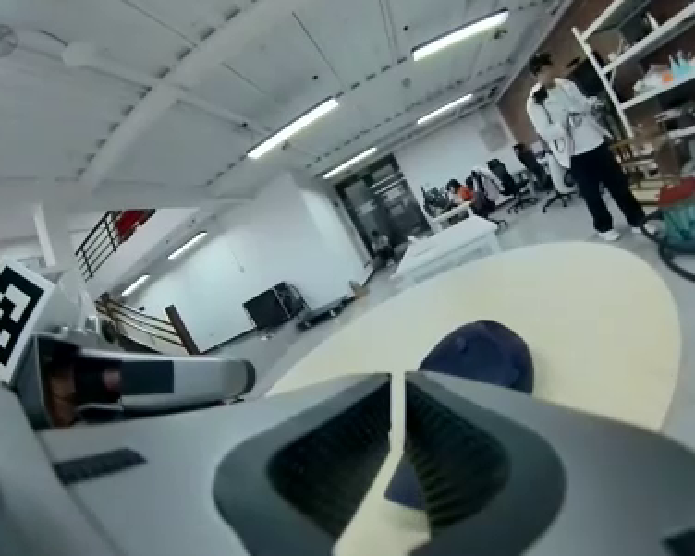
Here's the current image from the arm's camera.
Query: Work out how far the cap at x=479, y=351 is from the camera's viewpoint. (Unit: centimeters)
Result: I'd estimate 31 cm.
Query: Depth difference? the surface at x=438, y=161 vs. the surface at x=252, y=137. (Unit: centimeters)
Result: Around 111 cm deeper.
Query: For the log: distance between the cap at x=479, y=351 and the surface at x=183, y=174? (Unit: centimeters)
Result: Around 423 cm.
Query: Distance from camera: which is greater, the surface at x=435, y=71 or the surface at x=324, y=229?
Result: That's the surface at x=324, y=229.
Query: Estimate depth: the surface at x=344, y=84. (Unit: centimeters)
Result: Somewhere near 311 cm.
